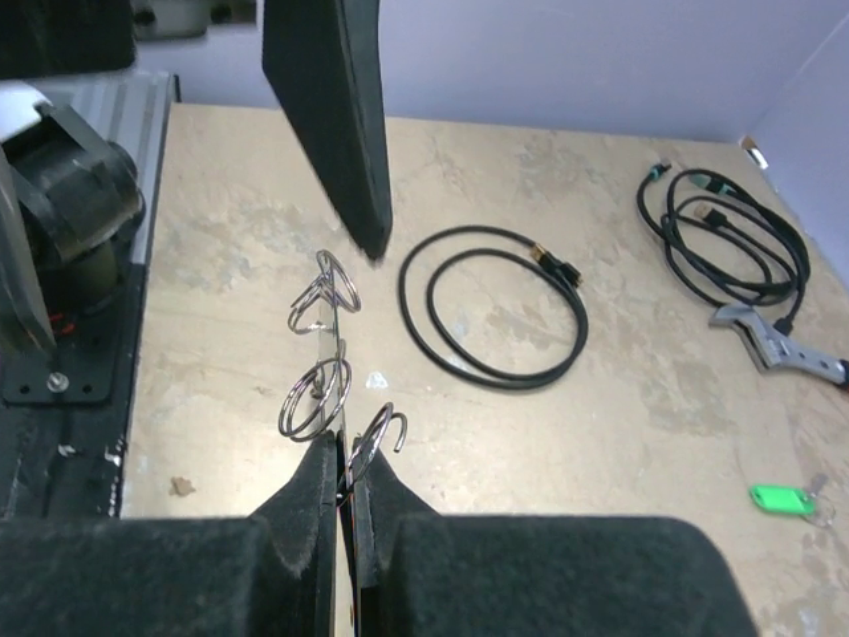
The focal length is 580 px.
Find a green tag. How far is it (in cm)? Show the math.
Location: (787, 500)
Opposite edges: (752, 497), (815, 503)
Span in pixels = sqrt((815 - 752)**2 + (503 - 497)**2) = 63 px
True span ~ 5.1 cm
Depth = focal length * true span / span in pixels = 580 * 5.1 / 63 = 47.0 cm
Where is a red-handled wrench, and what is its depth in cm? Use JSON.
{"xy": [779, 352], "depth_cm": 51.7}
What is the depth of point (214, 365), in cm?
43.6
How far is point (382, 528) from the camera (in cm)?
7.9
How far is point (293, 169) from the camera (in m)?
0.57
